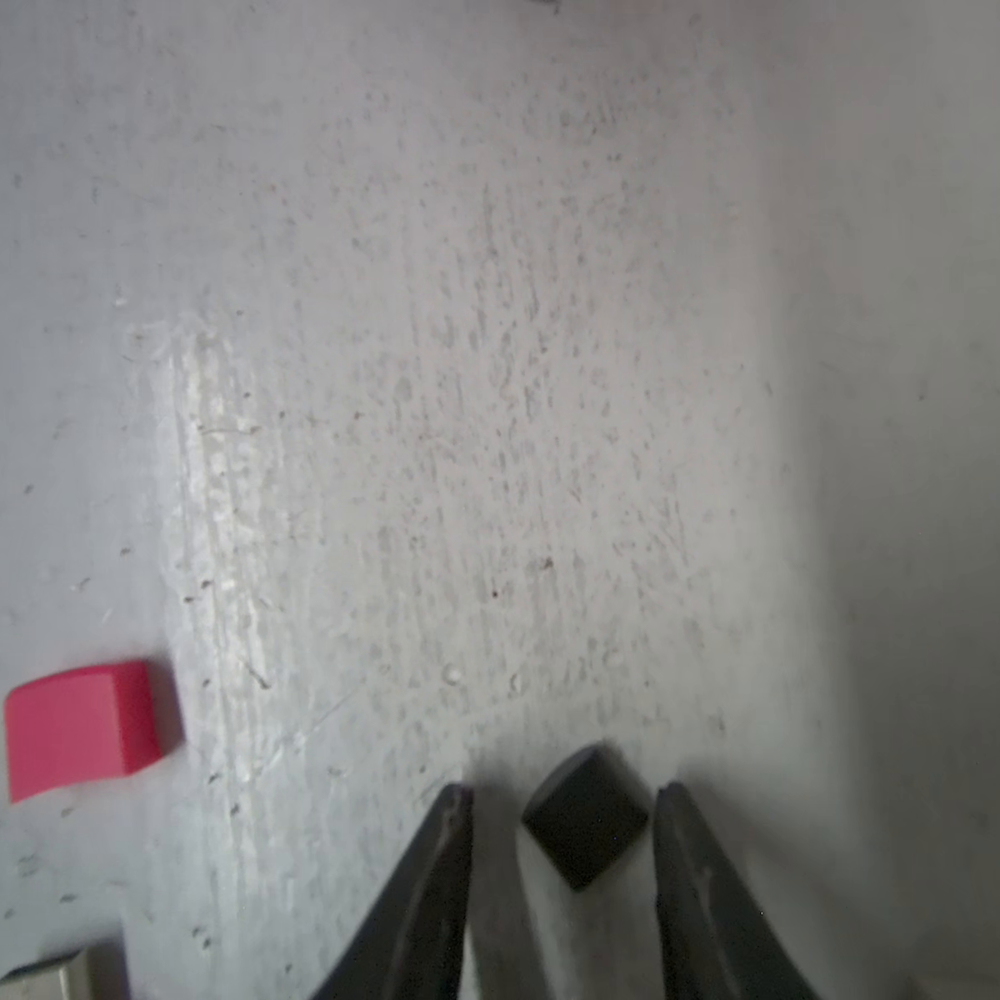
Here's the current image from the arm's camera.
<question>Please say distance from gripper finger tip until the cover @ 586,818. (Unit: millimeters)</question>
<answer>Roughly 3 mm.</answer>
